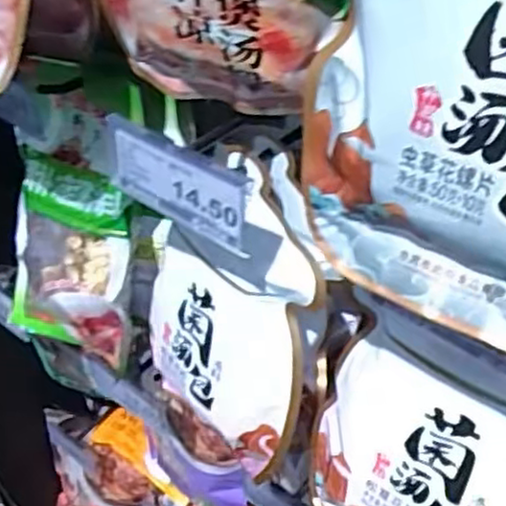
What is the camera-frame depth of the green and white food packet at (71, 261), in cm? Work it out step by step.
Opposite edges: (36, 155), (119, 367)
Physical size across the line of sight ≈ 18.4 cm
Size in pixels = √((119 - 36)² + (367 - 155)²) = 228 px
Focal length ≈ 710 px
Distance = focal length · physical size / size in pixels = 710 · 18.4 / 228 = 57.3 cm
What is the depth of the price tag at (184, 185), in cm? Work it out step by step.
Opposite edges: (105, 117), (246, 256)
Physical size across the line of sight ≈ 10.8 cm
Size in pixels = √((246 - 105)² + (256 - 117)²) = 198 px
Distance = focal length · physical size / size in pixels = 710 · 10.8 / 198 = 38.7 cm
